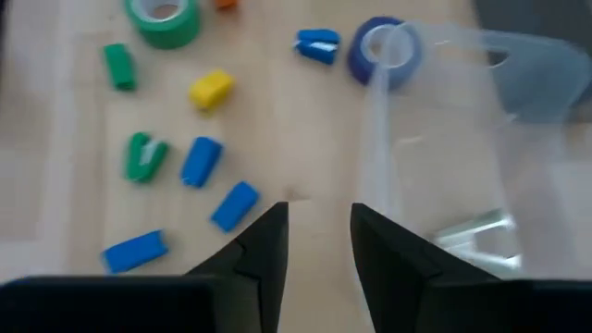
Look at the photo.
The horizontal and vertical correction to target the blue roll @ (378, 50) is 0.063 meters right and 0.059 meters up.
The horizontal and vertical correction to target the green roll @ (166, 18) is 0.122 meters left and 0.085 meters up.
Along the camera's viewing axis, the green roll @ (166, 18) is 0.254 meters out.
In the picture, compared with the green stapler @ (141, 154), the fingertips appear lower.
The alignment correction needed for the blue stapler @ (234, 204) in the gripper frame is 0.056 meters left and 0.047 meters down.
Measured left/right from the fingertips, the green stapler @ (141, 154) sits 0.130 meters left.
